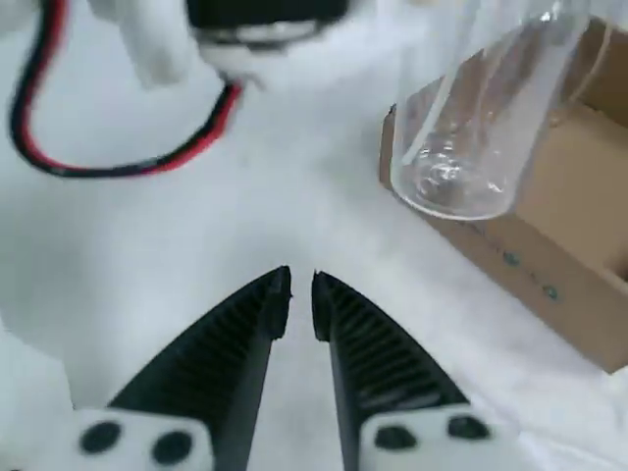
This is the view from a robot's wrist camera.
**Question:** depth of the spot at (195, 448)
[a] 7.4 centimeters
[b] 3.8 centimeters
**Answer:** a

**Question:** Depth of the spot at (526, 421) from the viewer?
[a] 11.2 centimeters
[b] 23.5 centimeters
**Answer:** b

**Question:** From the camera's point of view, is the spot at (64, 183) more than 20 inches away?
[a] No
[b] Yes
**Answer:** a

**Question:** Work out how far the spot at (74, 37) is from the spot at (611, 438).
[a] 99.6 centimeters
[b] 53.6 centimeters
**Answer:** b

